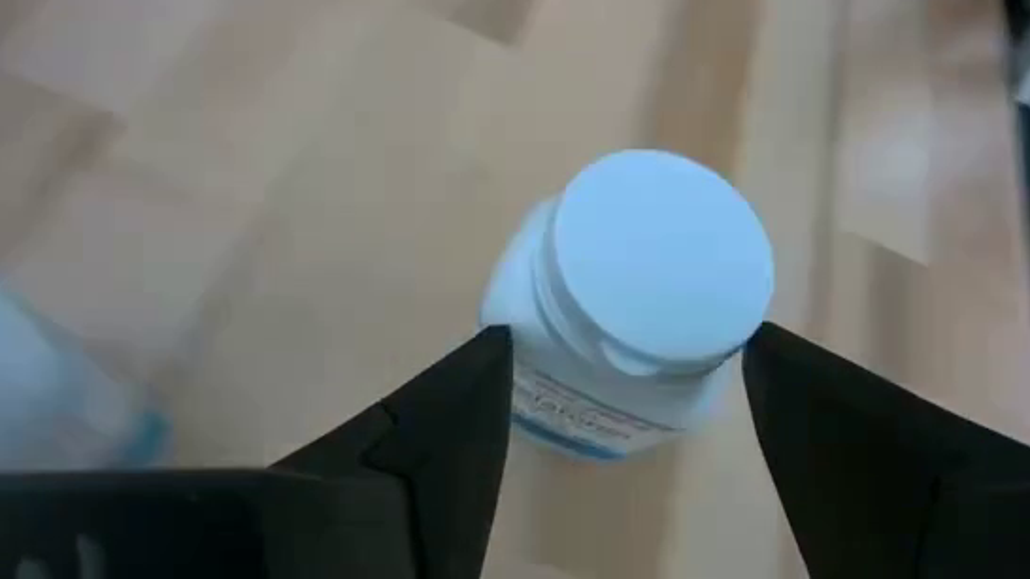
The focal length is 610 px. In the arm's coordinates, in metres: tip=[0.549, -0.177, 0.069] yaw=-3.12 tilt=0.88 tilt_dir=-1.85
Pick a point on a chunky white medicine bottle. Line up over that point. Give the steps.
Chunky white medicine bottle: pixel (651, 278)
Spot straight below the gripper: (628, 352)
Gap right in the picture ≈ -0.004 m
Gap up in the picture ≈ 0.005 m
Picture right, in the arm's axes = (cos(yaw), sin(yaw)) = (cos(-3.12), sin(-3.12)) = (-1.000, -0.022)
Picture up, in the arm's axes = (-sin(yaw), cos(yaw)) = (0.022, -1.000)
Move = gap right * picture right + gap up * picture up = -0.004 * (-1.000, -0.022) + 0.005 * (0.022, -1.000) = (0.004, -0.005) m
Target = tip + move = (0.549, -0.177) + (0.004, -0.005) = (0.553, -0.182) m
Length of the move = sqrt(0.004^2 + (-0.005)^2) = 0.006 m
Lined up before the move (within 0.02 m)? 0.006 < 0.02, so yes
